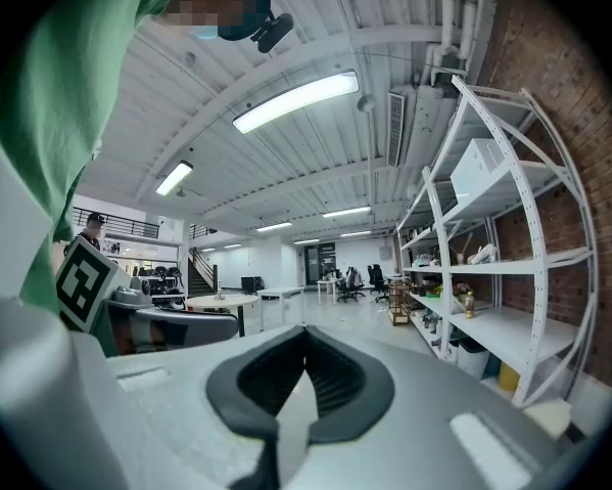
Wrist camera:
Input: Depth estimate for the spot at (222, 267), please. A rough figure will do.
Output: 582 cm
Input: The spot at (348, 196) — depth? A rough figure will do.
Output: 375 cm
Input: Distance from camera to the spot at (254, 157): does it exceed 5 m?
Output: No
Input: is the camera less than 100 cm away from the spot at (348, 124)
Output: No
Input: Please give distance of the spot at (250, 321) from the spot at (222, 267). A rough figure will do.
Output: 358 cm
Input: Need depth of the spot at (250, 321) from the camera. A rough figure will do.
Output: 310 cm
